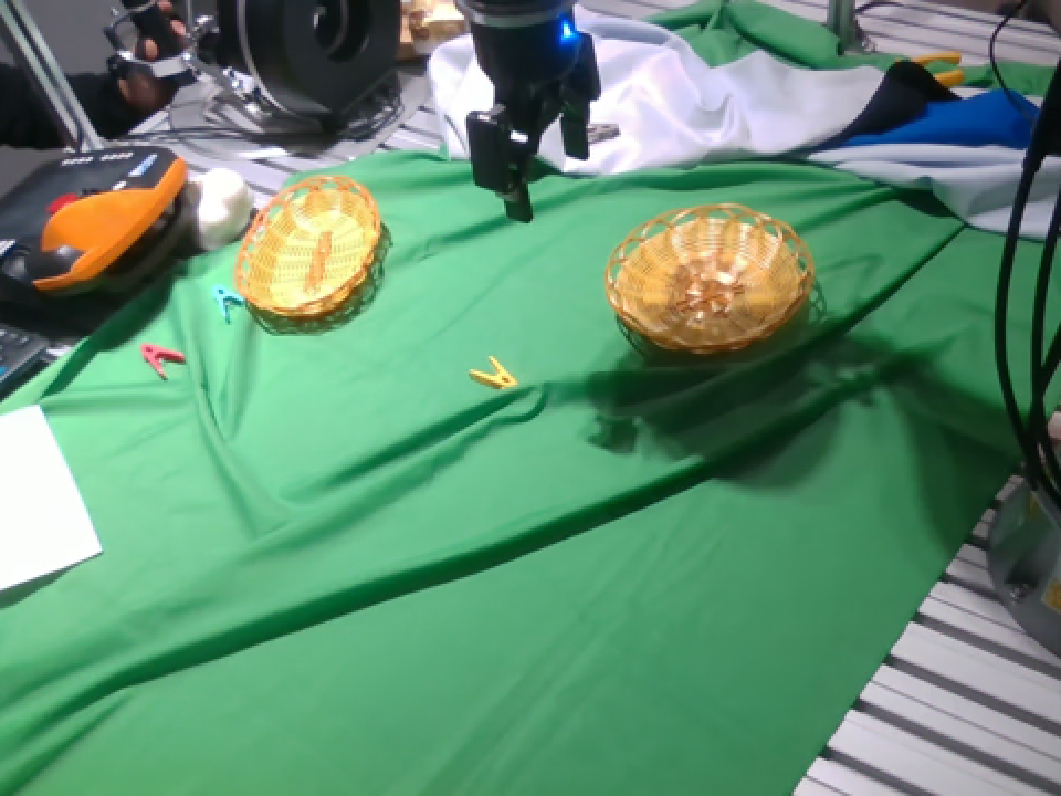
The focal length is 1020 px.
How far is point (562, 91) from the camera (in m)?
0.77
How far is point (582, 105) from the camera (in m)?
0.82
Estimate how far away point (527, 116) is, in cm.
75.4
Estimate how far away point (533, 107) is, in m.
0.76
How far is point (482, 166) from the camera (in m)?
0.76
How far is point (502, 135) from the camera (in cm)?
73.1
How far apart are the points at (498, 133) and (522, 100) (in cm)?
3.6
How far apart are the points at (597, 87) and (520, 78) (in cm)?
11.9
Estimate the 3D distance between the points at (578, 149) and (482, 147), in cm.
13.4
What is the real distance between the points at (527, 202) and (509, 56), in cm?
11.8
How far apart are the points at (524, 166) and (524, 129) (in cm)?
2.8
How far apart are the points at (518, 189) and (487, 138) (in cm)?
6.0
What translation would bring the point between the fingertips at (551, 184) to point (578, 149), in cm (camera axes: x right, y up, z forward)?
2.0, 3.4, 1.8
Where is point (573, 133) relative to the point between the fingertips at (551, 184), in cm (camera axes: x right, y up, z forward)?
1.7, 4.4, 0.8
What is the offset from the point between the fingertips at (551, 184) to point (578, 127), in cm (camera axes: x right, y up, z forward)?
2.2, 4.8, 0.1
